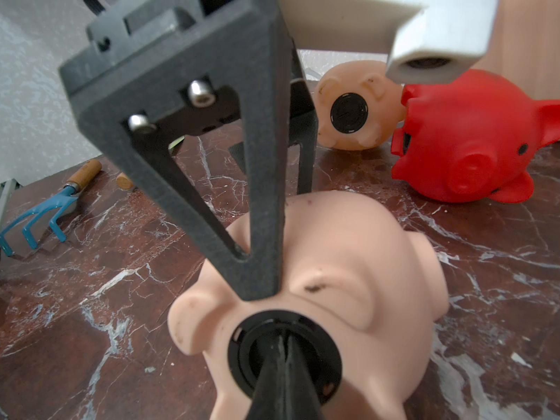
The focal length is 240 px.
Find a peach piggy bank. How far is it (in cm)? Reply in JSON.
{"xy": [363, 276], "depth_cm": 7.6}
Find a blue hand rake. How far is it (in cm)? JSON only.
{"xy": [64, 198], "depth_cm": 32.7}
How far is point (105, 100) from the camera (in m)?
0.065
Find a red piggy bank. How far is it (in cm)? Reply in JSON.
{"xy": [468, 140], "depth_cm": 18.0}
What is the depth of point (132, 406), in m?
0.151
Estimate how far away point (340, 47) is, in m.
0.112
